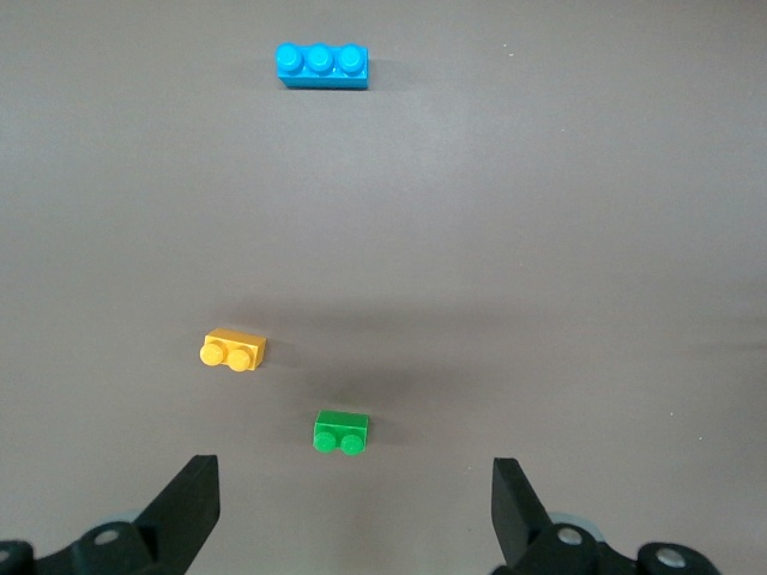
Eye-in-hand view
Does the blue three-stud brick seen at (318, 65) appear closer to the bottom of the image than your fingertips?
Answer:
No.
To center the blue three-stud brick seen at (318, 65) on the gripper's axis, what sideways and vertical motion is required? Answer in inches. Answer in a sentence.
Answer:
The in-plane displacement from the gripper axis to the blue three-stud brick seen at (318, 65) amounts to 2.3 inches to the left and 10.4 inches up.
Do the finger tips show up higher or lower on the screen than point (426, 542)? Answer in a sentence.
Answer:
The finger tips are higher in the picture.
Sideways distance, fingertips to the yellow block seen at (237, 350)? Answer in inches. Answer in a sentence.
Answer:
The off-center distance of the yellow block seen at (237, 350) from the gripper centerline is 6.2 inches to the left.
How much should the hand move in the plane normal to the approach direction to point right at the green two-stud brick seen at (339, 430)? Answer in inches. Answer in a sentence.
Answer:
To center the green two-stud brick seen at (339, 430) on the tool axis, the gripper moves 1.8 inches to the left and 5.3 inches down.
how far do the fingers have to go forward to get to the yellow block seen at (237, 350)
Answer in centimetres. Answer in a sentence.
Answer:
Looking down the gripper's axis, the fingertips are behind the yellow block seen at (237, 350) by 35.4 centimetres.
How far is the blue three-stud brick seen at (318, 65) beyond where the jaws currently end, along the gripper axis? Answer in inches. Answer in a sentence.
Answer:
The remaining forward travel before the fingers are even with the blue three-stud brick seen at (318, 65) is 12.8 inches.
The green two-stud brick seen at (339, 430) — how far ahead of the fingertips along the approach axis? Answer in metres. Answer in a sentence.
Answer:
The gripper's remaining advance to be level with the green two-stud brick seen at (339, 430) is 0.374 metres.
